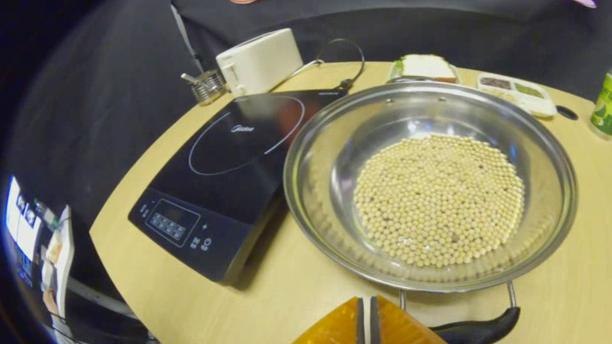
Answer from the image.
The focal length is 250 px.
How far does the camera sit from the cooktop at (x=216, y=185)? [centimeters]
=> About 27.4 cm.
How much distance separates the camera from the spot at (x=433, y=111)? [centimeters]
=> About 28.3 cm.
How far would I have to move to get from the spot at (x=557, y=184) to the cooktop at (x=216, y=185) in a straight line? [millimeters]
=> About 364 mm.
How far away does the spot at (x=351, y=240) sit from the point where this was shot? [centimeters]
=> About 20.5 cm.
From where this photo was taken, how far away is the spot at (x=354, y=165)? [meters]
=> About 0.282 m.
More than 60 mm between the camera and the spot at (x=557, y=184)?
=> Yes.
